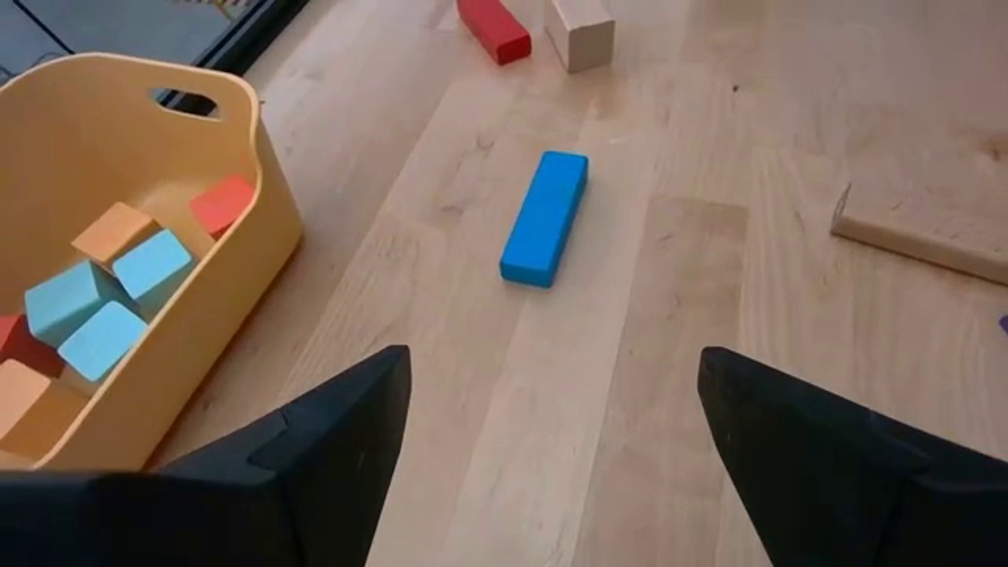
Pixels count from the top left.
1. Which way do you tap the orange-red block at column 37, row 352, right or left in this view, to open the gap between it and the blue brick at column 533, row 251?
Left.
2. Which half of the photo, right or left, would you crop off to keep the part of the yellow tray at column 100, row 148?
Right.
3. Which side, left or right, should the arm veer to avoid clipping the orange rectangular wooden block at column 222, row 203?
Right.
4. If a cloth is pulled across the picture starting from the left edge, which gets covered first: the orange-red block at column 37, row 352 or the blue brick at column 533, row 251?
The orange-red block.
5. A scanner reads this picture one horizontal line at a time, beginning with the top line. Which of the blue brick at column 533, row 251 or the orange-red block at column 37, row 352 does it reach first?
The blue brick.
6. A scan reads the image's pixels row by row starting from the top. Which does it reach first, the orange-red block at column 37, row 352 or the blue brick at column 533, row 251?
The blue brick.
